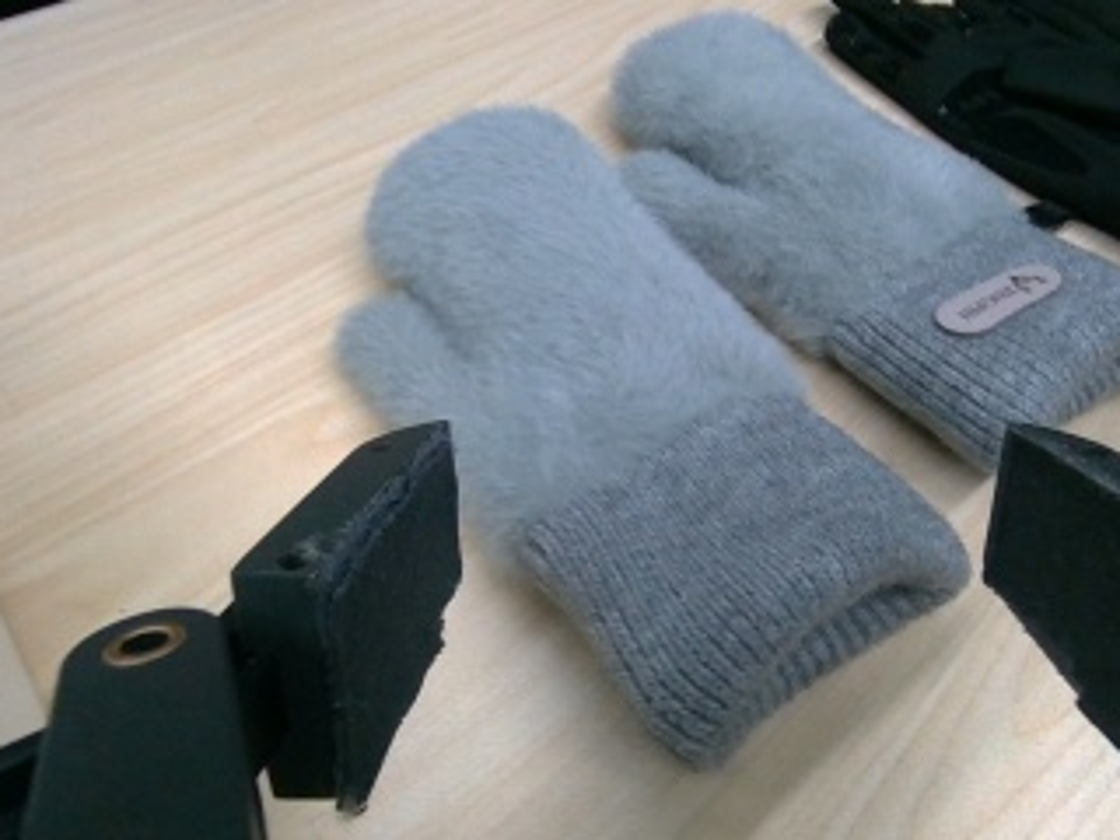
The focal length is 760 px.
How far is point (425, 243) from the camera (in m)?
0.234
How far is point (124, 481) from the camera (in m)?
0.209
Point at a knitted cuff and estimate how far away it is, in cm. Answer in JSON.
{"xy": [736, 565], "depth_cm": 15.5}
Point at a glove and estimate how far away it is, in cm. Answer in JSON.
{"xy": [845, 222], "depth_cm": 23.4}
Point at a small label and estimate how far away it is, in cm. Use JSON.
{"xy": [974, 309], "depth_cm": 19.9}
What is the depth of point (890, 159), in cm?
24.7
